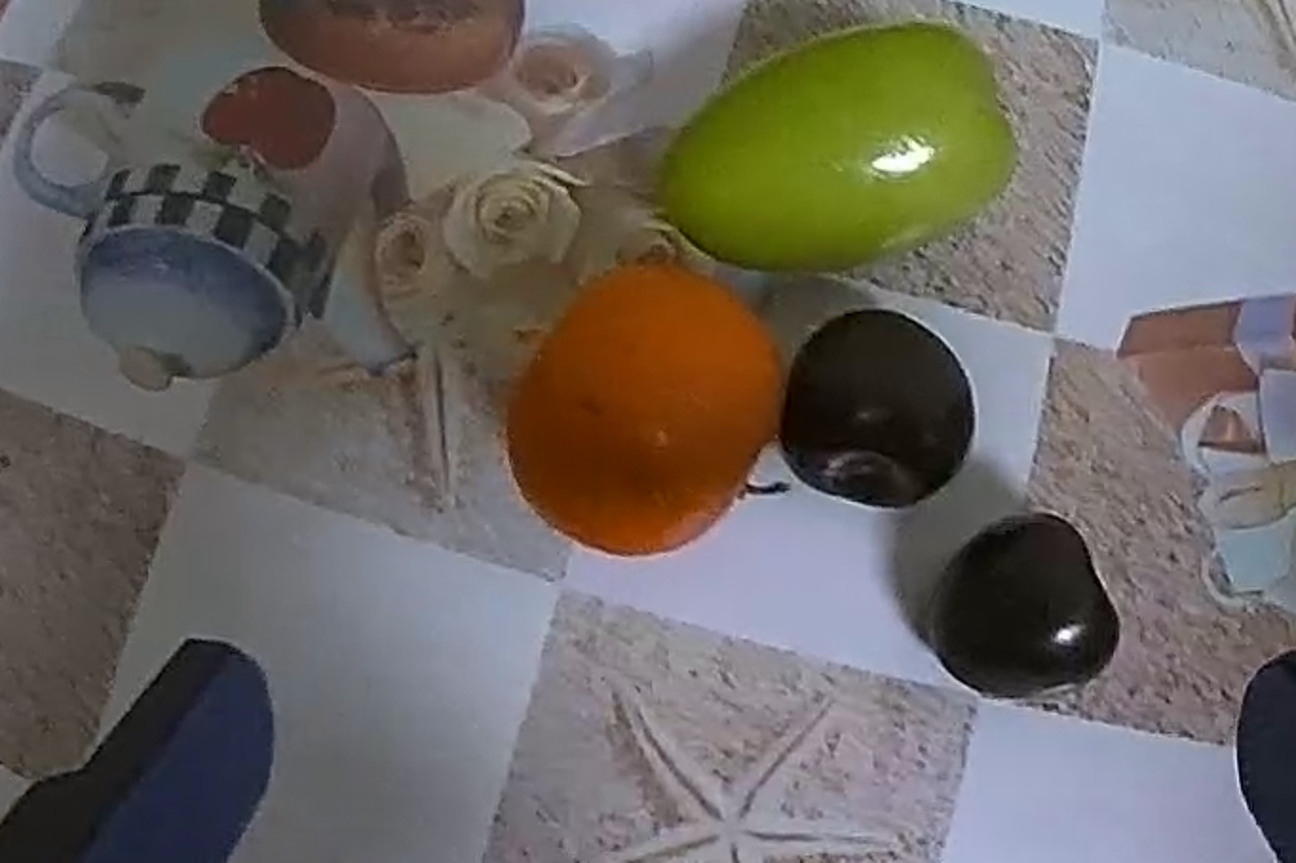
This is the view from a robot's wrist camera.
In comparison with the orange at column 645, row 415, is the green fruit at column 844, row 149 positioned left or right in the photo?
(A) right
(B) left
(A)
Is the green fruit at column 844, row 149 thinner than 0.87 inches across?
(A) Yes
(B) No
(B)
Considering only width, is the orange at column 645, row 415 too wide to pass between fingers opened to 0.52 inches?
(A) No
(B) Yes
(B)
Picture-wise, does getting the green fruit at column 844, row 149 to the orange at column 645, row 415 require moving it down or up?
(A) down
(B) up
(A)
